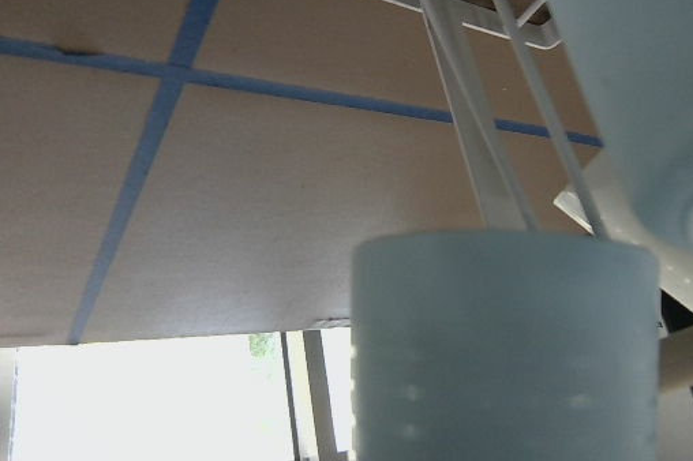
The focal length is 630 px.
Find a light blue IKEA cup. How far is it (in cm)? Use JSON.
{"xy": [505, 347], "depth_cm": 9.9}
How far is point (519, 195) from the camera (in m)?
0.18
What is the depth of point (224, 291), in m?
0.52
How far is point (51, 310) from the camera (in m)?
0.48
